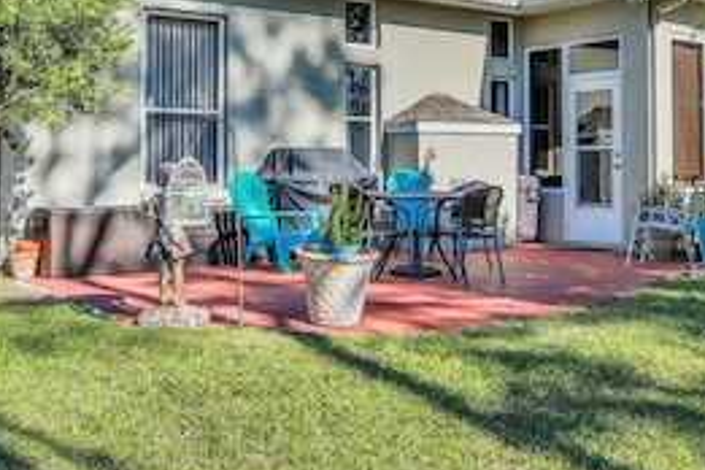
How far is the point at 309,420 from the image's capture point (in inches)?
174

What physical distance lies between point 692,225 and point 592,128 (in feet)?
6.97

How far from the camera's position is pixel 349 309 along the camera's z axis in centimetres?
646

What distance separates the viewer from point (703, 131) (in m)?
11.2

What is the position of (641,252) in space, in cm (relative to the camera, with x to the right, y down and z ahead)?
(363, 21, 1070)

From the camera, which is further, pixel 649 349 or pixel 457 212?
pixel 457 212

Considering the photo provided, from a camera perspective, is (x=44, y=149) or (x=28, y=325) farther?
(x=44, y=149)

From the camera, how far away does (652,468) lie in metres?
3.79

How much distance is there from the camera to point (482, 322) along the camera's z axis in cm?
659

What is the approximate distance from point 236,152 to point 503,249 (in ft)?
12.3

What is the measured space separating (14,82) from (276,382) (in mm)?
3887

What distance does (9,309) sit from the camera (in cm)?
723

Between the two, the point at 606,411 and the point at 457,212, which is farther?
the point at 457,212

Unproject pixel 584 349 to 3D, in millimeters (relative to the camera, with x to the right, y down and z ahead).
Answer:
(1510, 733, 5598)

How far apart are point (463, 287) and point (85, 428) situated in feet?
15.2

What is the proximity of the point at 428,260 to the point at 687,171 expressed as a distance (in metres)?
3.71

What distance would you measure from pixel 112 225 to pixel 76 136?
41.6 inches

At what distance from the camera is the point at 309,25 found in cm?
1105

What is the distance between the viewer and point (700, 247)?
33.2 feet

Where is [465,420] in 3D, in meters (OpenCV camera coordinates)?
(0.58, 0.92, 4.41)

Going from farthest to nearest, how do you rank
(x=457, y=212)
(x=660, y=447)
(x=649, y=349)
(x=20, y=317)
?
(x=457, y=212) > (x=20, y=317) > (x=649, y=349) > (x=660, y=447)

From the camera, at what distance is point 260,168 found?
10663mm

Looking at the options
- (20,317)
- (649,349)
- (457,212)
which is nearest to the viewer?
(649,349)
